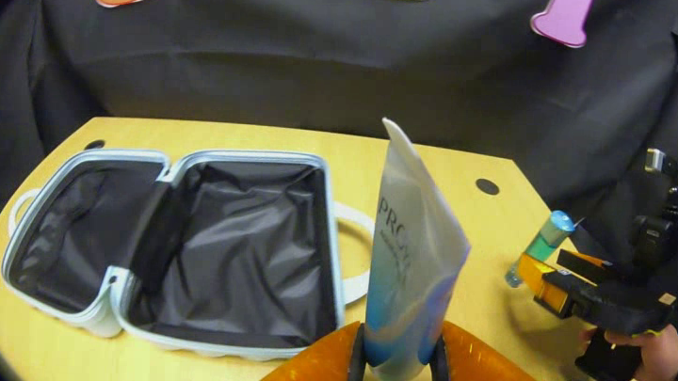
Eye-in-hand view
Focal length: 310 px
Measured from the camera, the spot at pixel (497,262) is 0.397 m away.
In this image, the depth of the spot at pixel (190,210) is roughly 0.371 m.
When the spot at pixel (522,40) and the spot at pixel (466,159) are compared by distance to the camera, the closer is the spot at pixel (522,40).
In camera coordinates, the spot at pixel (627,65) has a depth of 0.419 m.
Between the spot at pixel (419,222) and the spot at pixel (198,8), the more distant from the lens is the spot at pixel (198,8).
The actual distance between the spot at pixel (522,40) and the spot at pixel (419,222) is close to 0.611 m.
